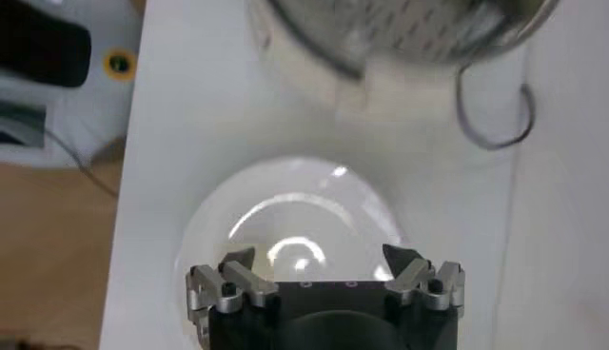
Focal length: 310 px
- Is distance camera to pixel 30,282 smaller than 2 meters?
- Yes
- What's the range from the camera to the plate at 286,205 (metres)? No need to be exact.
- 0.43 meters from the camera.
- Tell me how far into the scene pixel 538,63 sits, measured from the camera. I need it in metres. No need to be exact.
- The depth is 0.53 meters.
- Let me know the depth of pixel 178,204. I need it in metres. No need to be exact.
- It's 0.41 meters away.
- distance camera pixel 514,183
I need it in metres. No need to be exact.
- Maybe 0.53 meters.
